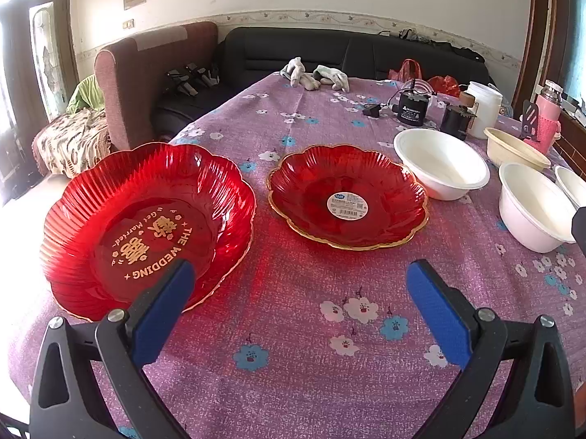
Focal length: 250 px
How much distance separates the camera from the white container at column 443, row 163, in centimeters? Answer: Around 31.8 centimeters.
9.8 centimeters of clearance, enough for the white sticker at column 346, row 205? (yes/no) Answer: Yes.
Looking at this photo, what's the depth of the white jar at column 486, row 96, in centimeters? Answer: Around 38.2 centimeters.
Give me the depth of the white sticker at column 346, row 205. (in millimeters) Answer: Around 264 millimeters.
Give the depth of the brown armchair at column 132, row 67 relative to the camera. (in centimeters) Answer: Around 92.6 centimeters.
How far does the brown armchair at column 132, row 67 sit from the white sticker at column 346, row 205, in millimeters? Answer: Around 1254 millimeters.
